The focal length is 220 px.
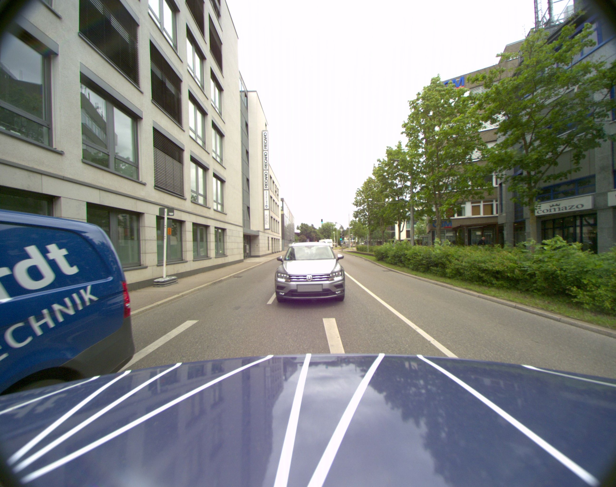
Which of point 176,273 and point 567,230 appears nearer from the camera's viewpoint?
point 176,273

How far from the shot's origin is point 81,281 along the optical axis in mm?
1910

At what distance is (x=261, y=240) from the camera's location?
89.2ft

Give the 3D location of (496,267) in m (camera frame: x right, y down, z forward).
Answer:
(5.62, 0.63, 6.48)

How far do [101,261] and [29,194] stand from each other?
4952 mm

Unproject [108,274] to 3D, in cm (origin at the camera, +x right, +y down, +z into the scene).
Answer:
(-204, 29, 220)

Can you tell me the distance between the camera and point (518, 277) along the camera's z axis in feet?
18.5

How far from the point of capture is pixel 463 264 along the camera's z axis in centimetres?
793

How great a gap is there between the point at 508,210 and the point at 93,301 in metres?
25.4

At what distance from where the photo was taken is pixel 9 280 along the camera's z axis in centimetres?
145

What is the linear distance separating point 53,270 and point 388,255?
15.0m

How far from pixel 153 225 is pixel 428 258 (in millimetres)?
11632

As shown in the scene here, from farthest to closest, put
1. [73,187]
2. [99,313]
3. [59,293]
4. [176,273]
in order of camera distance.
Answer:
[176,273], [73,187], [99,313], [59,293]

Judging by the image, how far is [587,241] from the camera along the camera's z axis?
14.8 metres

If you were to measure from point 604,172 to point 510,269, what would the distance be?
476 inches

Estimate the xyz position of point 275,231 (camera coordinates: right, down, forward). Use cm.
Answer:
(-598, -256, 3793)

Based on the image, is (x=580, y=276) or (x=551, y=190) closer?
(x=580, y=276)

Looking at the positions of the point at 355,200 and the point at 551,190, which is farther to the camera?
the point at 355,200

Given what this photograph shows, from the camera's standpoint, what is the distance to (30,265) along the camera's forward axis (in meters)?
1.58

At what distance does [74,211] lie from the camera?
18.6 feet

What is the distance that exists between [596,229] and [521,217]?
23.0 feet

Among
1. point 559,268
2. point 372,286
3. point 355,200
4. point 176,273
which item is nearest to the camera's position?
point 559,268

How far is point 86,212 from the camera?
20.2ft
